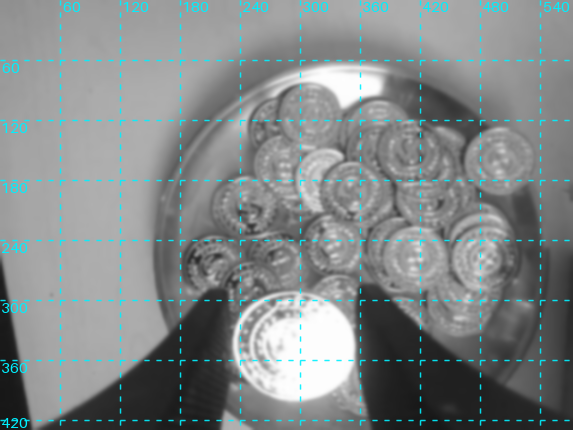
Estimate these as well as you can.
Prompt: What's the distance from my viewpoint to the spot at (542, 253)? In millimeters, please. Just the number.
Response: 234

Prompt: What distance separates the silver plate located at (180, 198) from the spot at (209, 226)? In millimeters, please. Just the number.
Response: 22

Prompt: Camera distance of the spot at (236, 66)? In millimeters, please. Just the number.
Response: 256

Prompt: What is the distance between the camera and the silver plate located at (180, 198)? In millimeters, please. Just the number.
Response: 244

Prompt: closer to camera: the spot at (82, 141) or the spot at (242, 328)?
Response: spot at (242, 328)

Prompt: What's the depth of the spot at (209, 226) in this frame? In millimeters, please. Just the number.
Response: 246

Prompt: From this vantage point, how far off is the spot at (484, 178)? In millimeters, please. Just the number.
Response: 234

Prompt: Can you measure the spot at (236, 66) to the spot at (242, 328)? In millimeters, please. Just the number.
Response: 174

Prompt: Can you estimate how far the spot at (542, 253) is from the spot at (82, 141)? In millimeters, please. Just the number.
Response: 260

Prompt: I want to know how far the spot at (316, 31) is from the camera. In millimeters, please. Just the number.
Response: 255

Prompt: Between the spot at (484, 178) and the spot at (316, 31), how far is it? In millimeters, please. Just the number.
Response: 124

